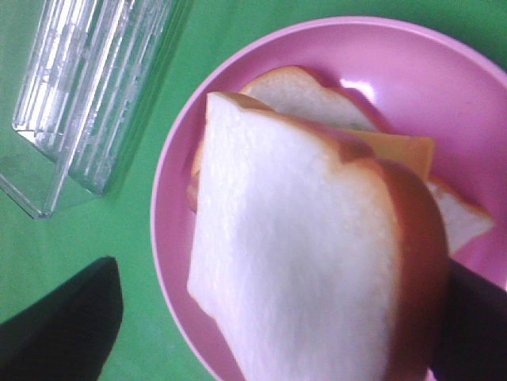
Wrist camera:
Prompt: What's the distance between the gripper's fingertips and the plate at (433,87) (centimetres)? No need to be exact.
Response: 13

